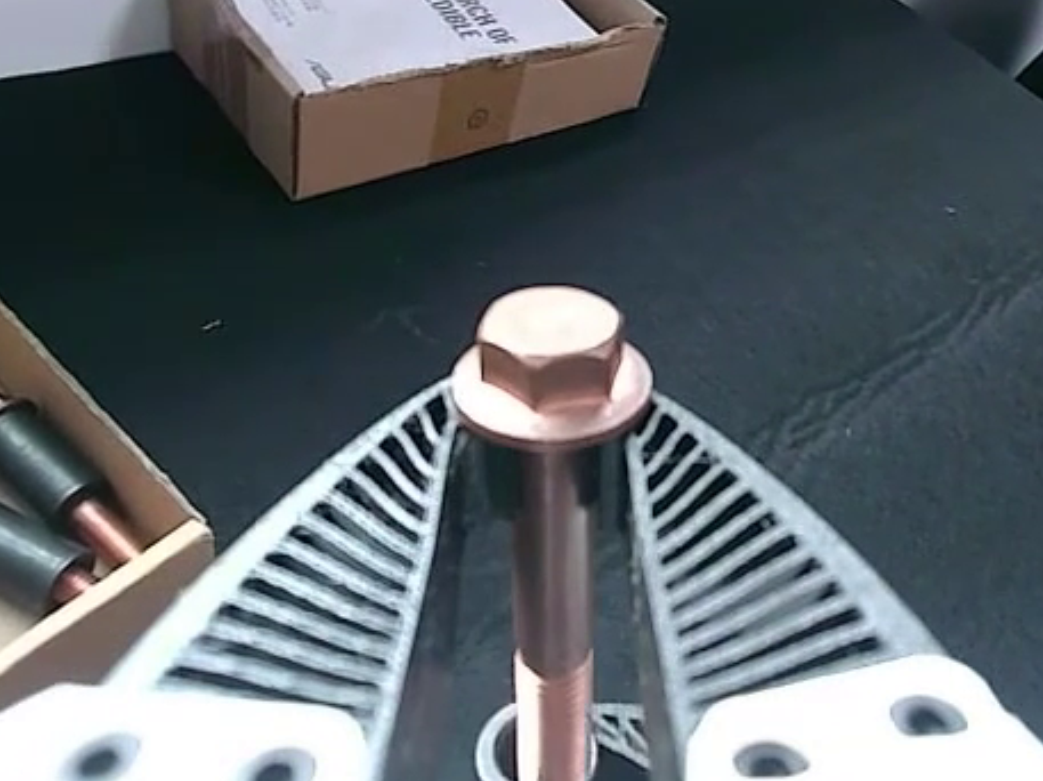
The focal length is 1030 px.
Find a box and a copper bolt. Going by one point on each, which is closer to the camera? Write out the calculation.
Box: at (386, 126), depth ≈ 41.8 cm
Copper bolt: at (548, 384), depth ≈ 11.6 cm
Depths: 11.6 < 41.8
Closer to the camera: copper bolt
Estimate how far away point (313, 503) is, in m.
0.102
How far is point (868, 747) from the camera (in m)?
0.074
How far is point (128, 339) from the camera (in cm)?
32.9
